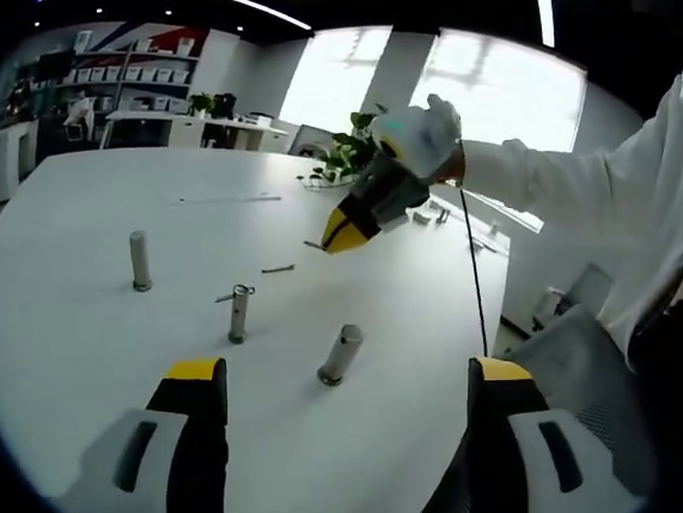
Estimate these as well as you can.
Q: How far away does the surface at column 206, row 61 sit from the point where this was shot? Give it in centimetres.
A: 326.7 cm
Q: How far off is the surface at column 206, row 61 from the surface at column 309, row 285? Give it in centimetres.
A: 544.0 cm
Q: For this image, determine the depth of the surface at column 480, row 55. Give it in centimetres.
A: 174.0 cm
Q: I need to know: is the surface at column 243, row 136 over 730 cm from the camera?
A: Nope
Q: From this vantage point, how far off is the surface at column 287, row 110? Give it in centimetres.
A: 363.3 cm
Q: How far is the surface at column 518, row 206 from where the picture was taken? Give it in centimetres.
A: 25.5 cm
